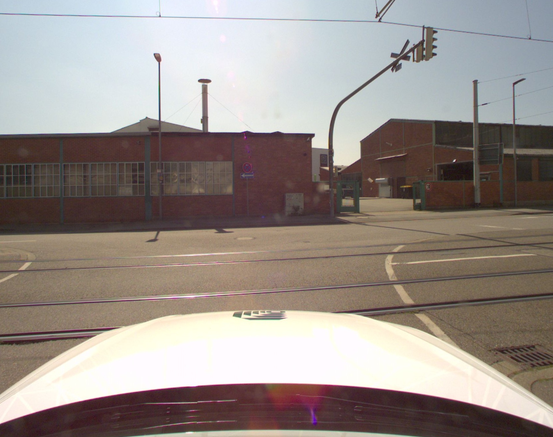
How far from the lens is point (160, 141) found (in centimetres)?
1787

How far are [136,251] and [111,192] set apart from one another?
11.9m

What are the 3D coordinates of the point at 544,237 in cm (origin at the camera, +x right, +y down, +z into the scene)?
(770, 49, 997)

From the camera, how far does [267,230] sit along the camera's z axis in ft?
45.9

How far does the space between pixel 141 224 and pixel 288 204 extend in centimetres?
864

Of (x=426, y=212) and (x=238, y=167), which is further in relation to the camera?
(x=426, y=212)

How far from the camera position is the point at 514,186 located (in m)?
25.5

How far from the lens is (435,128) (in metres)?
30.6

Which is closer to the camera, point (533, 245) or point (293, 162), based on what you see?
point (533, 245)

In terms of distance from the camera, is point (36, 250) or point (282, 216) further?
point (282, 216)

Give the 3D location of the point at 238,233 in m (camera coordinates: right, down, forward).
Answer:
(-1.56, 0.55, 12.77)

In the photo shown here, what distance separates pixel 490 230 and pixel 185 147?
15.4 meters

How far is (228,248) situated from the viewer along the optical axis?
8875 mm

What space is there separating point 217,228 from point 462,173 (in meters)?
29.7

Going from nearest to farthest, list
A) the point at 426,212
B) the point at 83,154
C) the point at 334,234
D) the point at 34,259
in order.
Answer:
1. the point at 34,259
2. the point at 334,234
3. the point at 83,154
4. the point at 426,212

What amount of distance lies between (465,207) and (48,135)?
27.9m

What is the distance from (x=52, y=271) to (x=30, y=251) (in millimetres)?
3411

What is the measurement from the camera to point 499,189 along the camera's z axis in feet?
82.4

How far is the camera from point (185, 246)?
9.38 m

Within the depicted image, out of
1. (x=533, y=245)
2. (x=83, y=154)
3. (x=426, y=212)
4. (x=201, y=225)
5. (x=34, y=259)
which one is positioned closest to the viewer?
(x=34, y=259)

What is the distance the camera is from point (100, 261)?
7.22 m

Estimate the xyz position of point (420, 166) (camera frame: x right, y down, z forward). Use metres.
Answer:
(14.19, -5.17, 32.75)

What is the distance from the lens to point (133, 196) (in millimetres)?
18396
